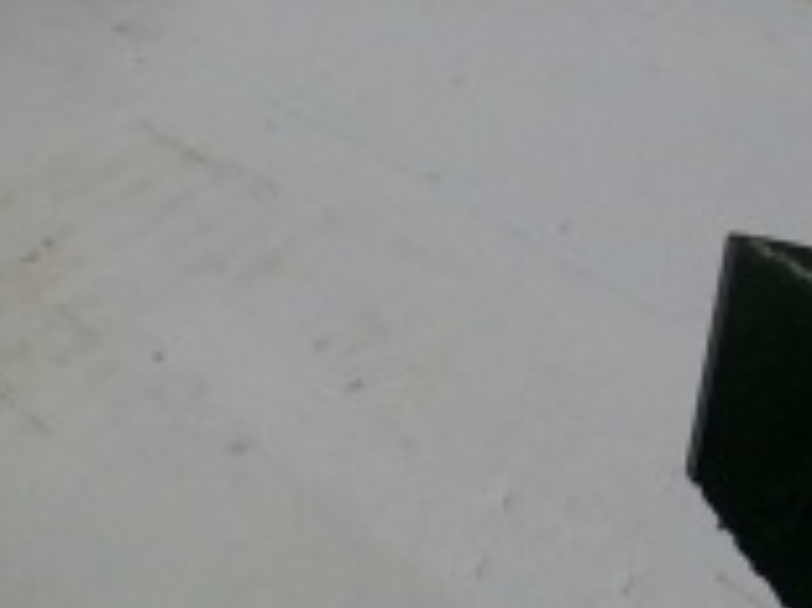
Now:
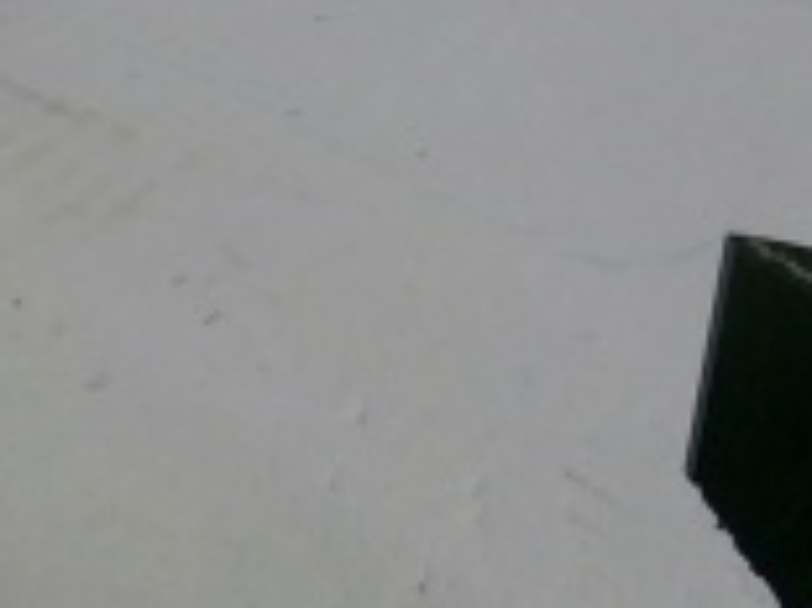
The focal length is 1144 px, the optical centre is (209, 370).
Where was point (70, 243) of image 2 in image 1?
[211, 298]
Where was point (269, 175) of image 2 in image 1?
[410, 240]
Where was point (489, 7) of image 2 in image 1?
[630, 79]
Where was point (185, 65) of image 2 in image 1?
[324, 120]
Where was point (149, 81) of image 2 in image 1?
[288, 135]
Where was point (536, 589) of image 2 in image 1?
out of view
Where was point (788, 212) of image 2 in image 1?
out of view
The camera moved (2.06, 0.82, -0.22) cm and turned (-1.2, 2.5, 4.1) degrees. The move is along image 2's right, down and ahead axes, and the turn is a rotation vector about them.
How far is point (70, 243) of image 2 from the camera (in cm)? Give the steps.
Match in image 1: (211, 298)
Lens distortion: small
Corrected for the turn = (211, 298) rotated by (1.2, -2.5, -4.1) degrees = (155, 276)
Parallax in x = 155 − 70 = 85 px
Pixels from centre = 155 − 209 = -54 px
Depth = (focal length × move right − pixels from centre × move ahead) ÷ parallax = (1144 × 2.06 − (-54) × (-0.22)) ÷ 85 = (2356.64 − 11.88) ÷ 85 = 2344.76 ÷ 85 = 27.6 cm
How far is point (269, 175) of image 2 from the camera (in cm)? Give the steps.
Match in image 1: (410, 240)
Lens distortion: small
Corrected for the turn = (410, 240) rotated by (1.2, -2.5, -4.1) degrees = (349, 204)
Parallax in x = 349 − 269 = 80 px
Pixels from centre = 349 − 209 = 140 px
Depth = (focal length × move right − pixels from centre × move ahead) ÷ parallax = (1144 × 2.06 − 140 × (-0.22)) ÷ 80 = (2356.64 − (-30.8)) ÷ 80 = 2387.44 ÷ 80 = 29.8 cm
